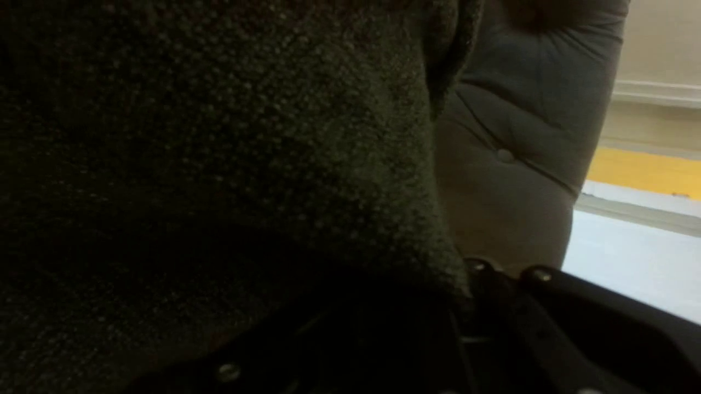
From the lens, the spot at pixel (609, 294) is about 11.2 cm away.
The spot at pixel (303, 330) is at a depth of 9.7 cm.
The z-distance from the camera to the spot at pixel (455, 114) is 49.7 cm.
Seen from the camera, the spot at pixel (480, 147) lies at a depth of 48.7 cm.
The real-world distance between the spot at pixel (588, 291) and the spot at pixel (636, 195) is approximately 77.0 cm.
From the lens, the spot at pixel (588, 291) is about 11.2 cm away.
Checking the spot at pixel (530, 223) against the spot at pixel (636, 195), the one with less depth is the spot at pixel (530, 223).
